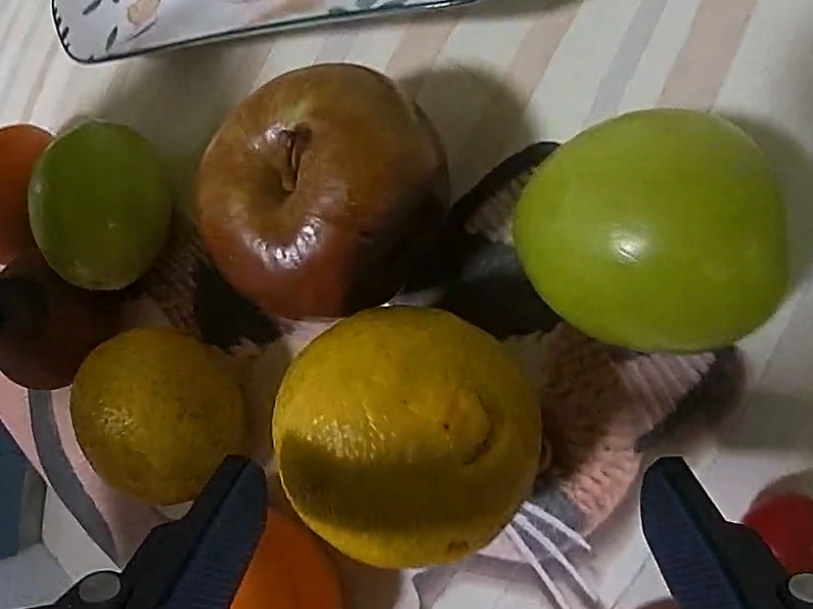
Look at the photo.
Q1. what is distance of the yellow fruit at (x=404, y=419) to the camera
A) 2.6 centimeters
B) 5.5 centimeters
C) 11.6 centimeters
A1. C

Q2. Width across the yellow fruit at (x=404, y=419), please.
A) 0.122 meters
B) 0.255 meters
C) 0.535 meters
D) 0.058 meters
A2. D

